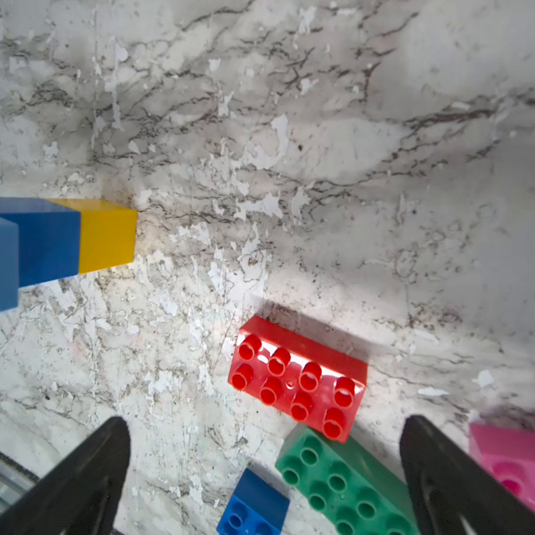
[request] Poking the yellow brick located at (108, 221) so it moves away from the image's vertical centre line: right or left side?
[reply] right
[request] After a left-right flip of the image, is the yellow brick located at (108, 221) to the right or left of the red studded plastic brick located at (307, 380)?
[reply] right
